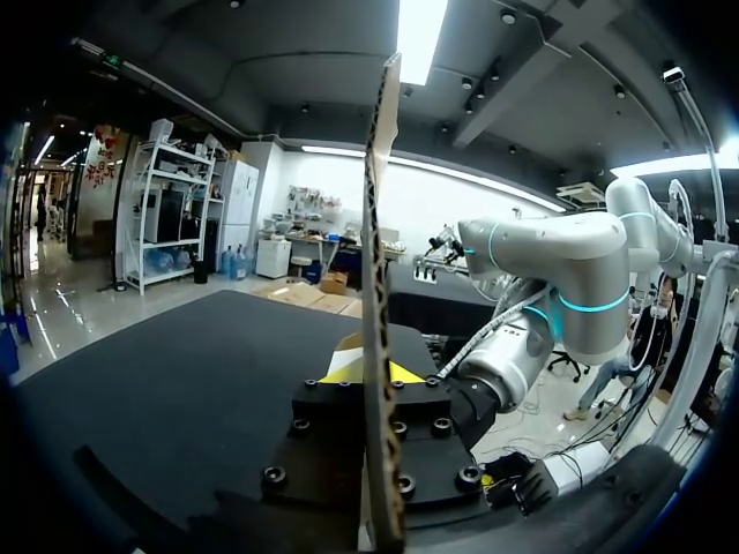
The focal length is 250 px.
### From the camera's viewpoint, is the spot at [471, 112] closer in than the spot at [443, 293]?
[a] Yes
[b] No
[b] No

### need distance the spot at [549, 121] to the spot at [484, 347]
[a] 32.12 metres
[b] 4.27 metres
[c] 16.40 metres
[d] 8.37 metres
[b] 4.27 metres

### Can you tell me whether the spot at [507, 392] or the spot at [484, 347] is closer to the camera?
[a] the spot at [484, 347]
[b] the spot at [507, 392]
[b] the spot at [507, 392]

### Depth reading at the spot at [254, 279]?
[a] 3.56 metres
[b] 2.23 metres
[a] 3.56 metres

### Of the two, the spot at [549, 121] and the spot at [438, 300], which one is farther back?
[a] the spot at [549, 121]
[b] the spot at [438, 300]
[a] the spot at [549, 121]

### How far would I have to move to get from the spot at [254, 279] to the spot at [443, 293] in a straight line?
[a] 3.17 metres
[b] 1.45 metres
[a] 3.17 metres

